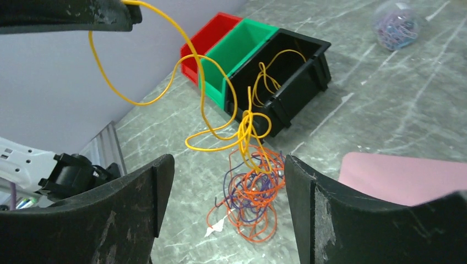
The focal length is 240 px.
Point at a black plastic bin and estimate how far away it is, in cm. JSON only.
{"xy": [302, 77], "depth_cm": 36.4}
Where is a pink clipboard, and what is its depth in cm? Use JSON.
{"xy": [404, 181], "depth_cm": 28.1}
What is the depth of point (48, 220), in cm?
5.1
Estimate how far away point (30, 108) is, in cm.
61.3
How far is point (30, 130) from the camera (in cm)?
63.9
